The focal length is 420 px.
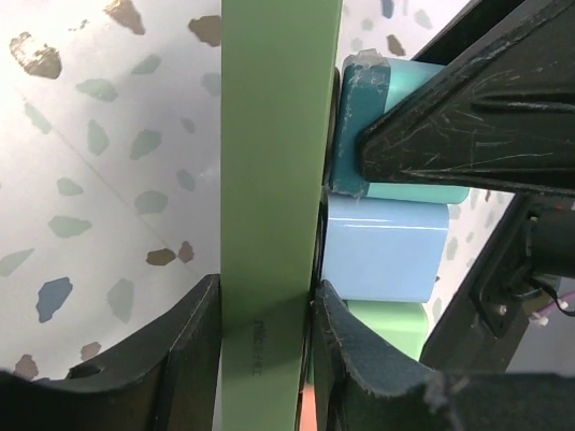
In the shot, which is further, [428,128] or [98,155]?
[98,155]

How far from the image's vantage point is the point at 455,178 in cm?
12.1

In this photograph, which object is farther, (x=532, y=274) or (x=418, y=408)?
(x=532, y=274)

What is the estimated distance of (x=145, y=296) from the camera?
0.645 feet

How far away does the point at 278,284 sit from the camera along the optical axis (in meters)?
0.130

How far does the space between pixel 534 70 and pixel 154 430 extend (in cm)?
11.4

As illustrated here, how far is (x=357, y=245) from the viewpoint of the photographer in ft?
0.463

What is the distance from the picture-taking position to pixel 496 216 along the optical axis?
379 millimetres

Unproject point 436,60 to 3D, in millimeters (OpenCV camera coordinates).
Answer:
(49, -51, 137)

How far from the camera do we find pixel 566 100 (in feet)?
0.344

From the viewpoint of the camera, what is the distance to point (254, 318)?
0.135m

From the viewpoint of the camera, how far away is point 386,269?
145mm

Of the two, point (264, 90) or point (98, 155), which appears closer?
point (264, 90)

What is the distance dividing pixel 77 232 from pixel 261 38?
12.3 cm

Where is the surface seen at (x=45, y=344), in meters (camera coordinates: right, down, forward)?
(-0.101, 0.054, 0.174)

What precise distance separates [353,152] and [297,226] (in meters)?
0.028

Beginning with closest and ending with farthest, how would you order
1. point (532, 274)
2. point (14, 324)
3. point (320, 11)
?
point (320, 11) → point (14, 324) → point (532, 274)

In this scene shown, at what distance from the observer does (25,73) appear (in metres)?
0.160

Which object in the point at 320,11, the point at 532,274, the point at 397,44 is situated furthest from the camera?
the point at 532,274

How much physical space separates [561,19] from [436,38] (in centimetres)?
4.4

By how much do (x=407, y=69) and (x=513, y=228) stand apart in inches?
12.62

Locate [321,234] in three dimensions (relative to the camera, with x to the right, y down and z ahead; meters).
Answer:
(0.012, 0.007, 0.146)
